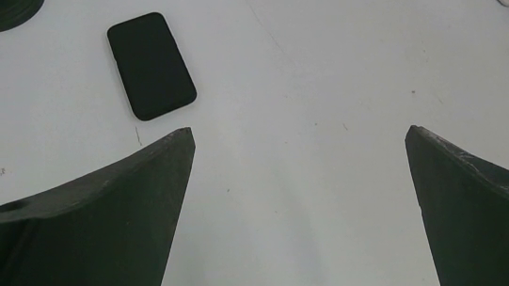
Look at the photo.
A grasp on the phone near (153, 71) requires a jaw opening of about 7.4 centimetres.
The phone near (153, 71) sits 44.8 centimetres from the camera.
